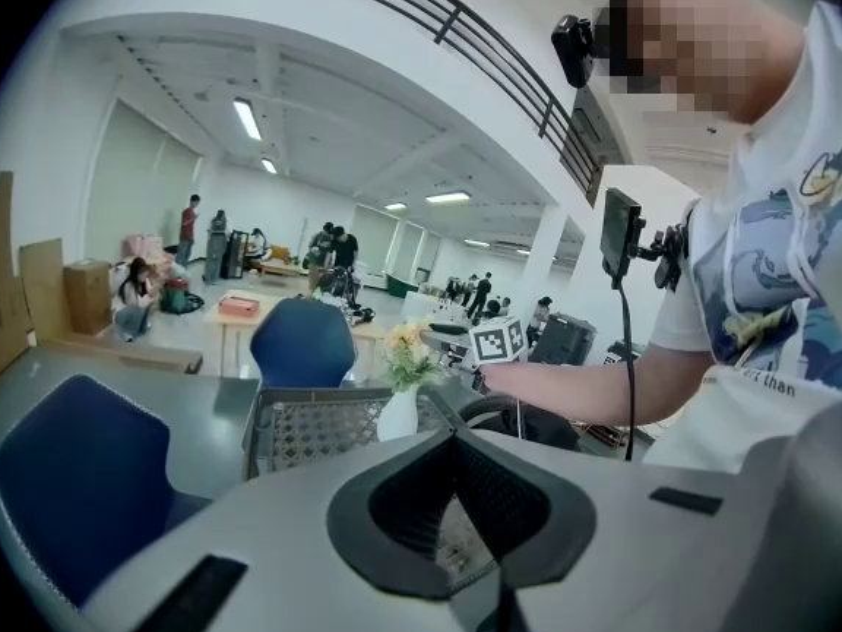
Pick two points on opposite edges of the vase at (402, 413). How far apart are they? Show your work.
Actual span ≈ 9.0 cm
Opposite edges: (380, 413), (417, 413)
Span in the image = 417 - 380 = 37 px
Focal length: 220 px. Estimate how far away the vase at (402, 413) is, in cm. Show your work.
Distance from the camera = focal length * actual span / span in the image = 220 * 9.0 / 37 = 53.5 cm
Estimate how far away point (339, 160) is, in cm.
337.4
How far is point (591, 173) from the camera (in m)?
2.885
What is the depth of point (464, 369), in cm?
40.5
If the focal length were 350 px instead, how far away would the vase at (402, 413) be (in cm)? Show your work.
Distance from the camera = focal length * actual span / span in the image = 350 * 9.0 / 37 = 85.1 cm
